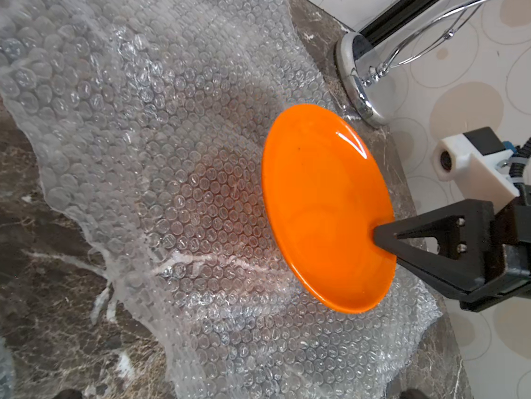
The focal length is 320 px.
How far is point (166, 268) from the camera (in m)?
0.210
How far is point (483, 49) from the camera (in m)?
0.514
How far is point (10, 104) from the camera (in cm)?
17.2
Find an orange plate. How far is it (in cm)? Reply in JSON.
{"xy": [327, 202], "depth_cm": 25.3}
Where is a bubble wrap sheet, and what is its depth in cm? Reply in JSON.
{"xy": [146, 69], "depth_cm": 23.8}
